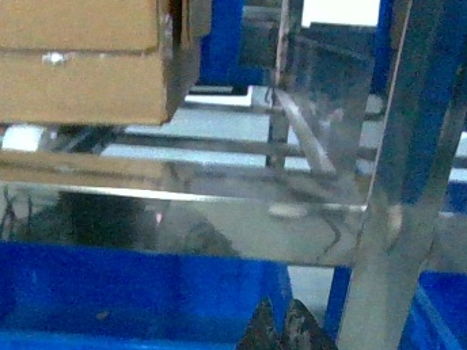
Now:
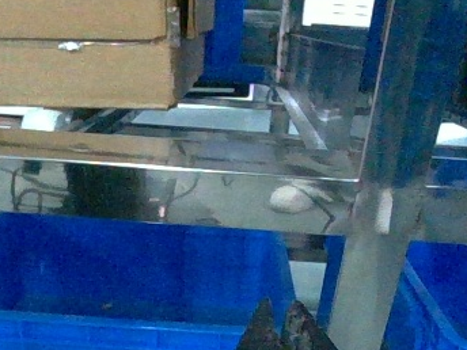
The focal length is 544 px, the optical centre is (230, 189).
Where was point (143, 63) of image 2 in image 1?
[133, 76]
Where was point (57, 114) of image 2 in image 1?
[42, 130]
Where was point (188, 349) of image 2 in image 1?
out of view
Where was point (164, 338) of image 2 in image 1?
out of view
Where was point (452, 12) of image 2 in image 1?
out of view
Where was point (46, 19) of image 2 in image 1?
[30, 29]
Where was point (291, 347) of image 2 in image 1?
on the gripper
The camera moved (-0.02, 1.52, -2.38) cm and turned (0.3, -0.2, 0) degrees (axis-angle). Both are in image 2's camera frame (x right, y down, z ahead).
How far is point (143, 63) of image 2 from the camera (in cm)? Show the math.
Match in image 1: (133, 76)
Lens distortion: small
Corrected for the turn = (133, 76) rotated by (-0.3, 0.2, 0) degrees = (135, 79)
Disparity in y = 79 - 63 = 16 px
Pixels from centre = 79 - 189 = -110 px
Depth = (focal length * move down - pixels from centre * move ahead) / disparity = (544 * 1.52 - (-110) * (-2.38)) / 16 = (826.88 - 261.8) / 16 = 565.08 / 16 = 35.3 cm
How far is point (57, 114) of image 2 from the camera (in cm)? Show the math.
Match in image 1: (42, 130)
Lens distortion: small
Corrected for the turn = (42, 130) rotated by (-0.3, 0.2, 0) degrees = (44, 133)
Disparity in y = 133 - 114 = 19 px
Pixels from centre = 133 - 189 = -56 px
Depth = (focal length * move down - pixels from centre * move ahead) / disparity = (544 * 1.52 - (-56) * (-2.38)) / 19 = (826.88 - 133.28) / 19 = 693.6 / 19 = 36.5 cm
